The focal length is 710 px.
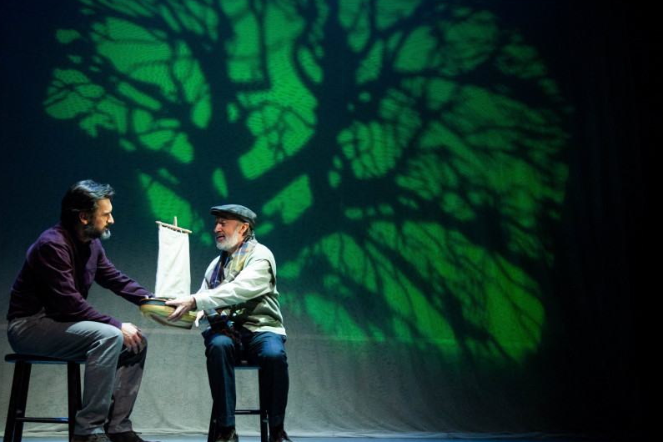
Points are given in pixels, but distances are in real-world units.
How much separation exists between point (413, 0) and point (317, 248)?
197 centimetres

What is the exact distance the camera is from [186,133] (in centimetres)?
459

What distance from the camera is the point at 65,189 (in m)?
4.36

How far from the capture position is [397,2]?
514 centimetres

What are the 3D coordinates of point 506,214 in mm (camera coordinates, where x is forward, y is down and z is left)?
(4925, -43, -1211)

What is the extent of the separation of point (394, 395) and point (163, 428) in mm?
1448

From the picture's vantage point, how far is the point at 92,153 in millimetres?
4438

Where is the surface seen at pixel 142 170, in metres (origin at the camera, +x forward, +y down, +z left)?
(4.47, -0.32, 1.19)

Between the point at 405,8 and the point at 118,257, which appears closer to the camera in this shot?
the point at 118,257

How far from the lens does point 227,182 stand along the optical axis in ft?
15.0

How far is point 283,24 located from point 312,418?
263cm

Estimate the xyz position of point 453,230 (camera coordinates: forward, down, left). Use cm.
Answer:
(484, 7, -83)

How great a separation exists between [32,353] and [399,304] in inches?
98.8

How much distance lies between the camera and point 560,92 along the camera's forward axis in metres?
5.15

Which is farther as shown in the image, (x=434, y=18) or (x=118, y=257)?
(x=434, y=18)

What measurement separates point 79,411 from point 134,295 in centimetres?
69

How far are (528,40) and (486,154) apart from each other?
3.07 feet

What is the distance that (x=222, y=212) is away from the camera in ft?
10.9

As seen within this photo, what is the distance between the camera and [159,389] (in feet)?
14.0

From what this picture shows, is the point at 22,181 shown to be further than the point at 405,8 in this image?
No

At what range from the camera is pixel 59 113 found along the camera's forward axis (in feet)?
14.6
